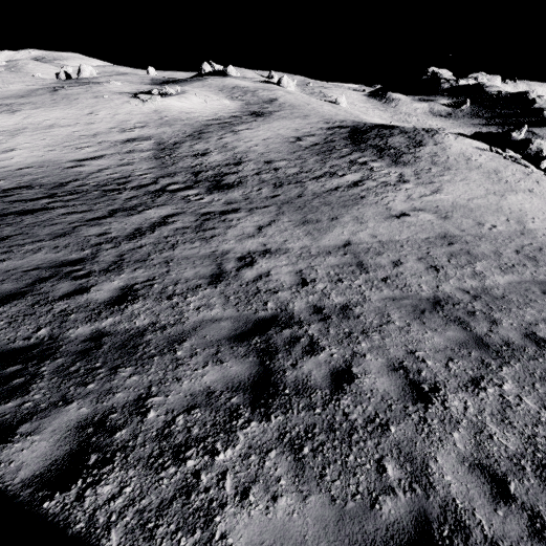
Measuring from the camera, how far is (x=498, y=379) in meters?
5.01

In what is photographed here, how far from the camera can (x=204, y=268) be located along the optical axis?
29.0 feet

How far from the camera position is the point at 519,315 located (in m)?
7.10

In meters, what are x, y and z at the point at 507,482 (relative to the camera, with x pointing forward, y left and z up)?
(3.38, -2.35, -2.09)

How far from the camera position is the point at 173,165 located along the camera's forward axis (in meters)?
21.6

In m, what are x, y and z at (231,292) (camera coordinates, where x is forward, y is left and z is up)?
(7.65, 0.93, -0.43)

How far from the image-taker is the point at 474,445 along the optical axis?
380cm

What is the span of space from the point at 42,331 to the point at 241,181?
1436 centimetres

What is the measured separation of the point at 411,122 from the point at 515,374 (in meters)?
84.5

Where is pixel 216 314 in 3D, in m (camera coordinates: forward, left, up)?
(6.76, 1.11, -0.82)

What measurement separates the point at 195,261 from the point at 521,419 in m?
7.60

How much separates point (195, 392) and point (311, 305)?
349 centimetres

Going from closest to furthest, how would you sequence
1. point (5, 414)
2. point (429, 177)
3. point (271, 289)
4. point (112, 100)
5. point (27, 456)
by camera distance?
point (27, 456)
point (5, 414)
point (271, 289)
point (429, 177)
point (112, 100)

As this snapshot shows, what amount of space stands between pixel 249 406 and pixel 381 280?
18.4ft

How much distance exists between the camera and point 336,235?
11.7 m

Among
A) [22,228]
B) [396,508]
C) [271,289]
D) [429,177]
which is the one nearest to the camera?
[396,508]

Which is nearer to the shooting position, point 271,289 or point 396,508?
point 396,508

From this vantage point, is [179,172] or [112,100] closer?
[179,172]

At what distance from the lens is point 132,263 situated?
8970mm

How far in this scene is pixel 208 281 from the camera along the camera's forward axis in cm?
815

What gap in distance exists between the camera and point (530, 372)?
5.21m

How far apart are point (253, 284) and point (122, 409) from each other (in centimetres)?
438

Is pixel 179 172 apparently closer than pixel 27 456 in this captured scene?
No
